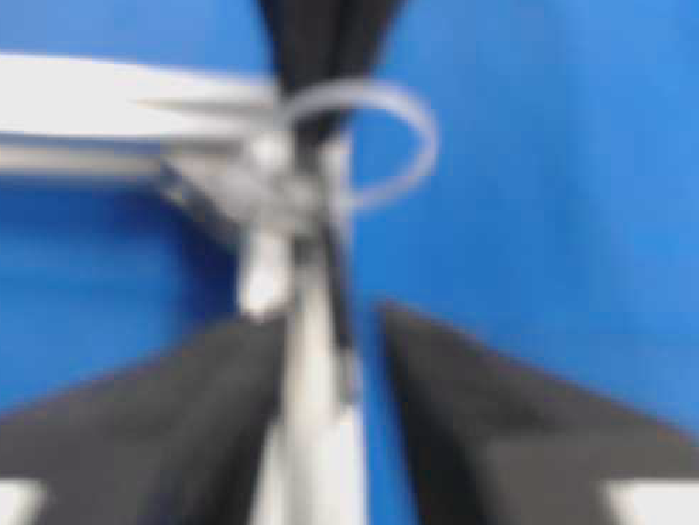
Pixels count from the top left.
Seen from the camera, point (568, 164) lies at a depth of thirty-five centimetres.
Seen from the camera, point (196, 62) lies at a depth of thirty-five centimetres.
Seen from the camera, point (55, 354) lies at a depth of twenty-six centimetres.
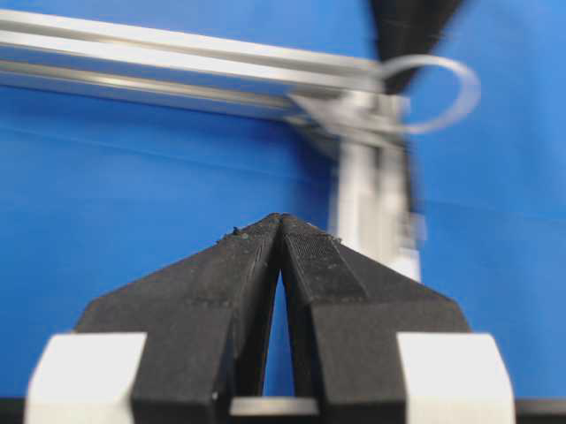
Seen from the camera, point (327, 205) lies at a depth of twenty-eight centimetres.
Seen from the camera, point (309, 129) lies at a depth of thirty centimetres.
Seen from the camera, point (408, 80) lies at a depth of twenty-five centimetres.
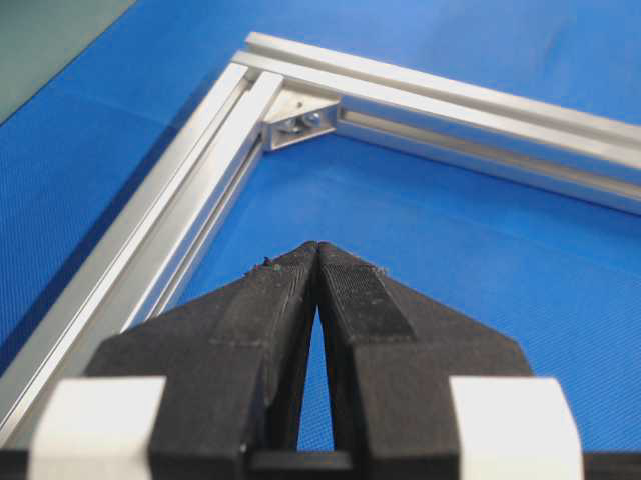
Seen from the camera, point (527, 390) lies at a depth of seven centimetres.
Seen from the camera, point (63, 241) lies at a depth of twenty-seven centimetres.
Seen from the camera, point (224, 193) lies at a depth of twenty-eight centimetres.
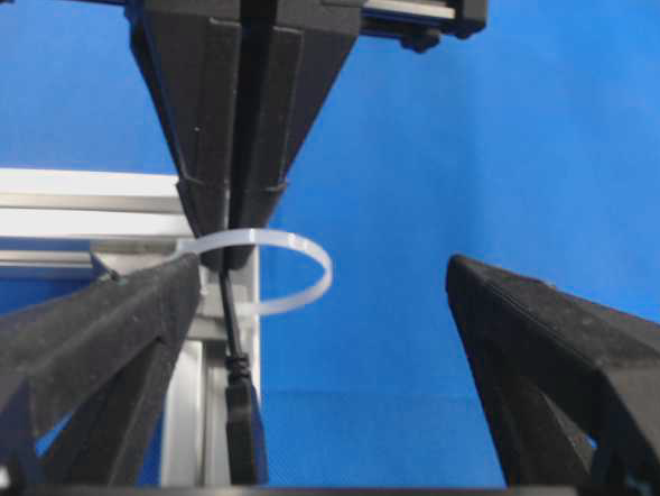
Seen from the camera, point (222, 383) lies at a depth of twenty-three centimetres.
Seen from the camera, point (641, 348) lies at a depth of nine centimetres.
Seen from the camera, point (109, 46) lies at a depth of thirty-three centimetres.
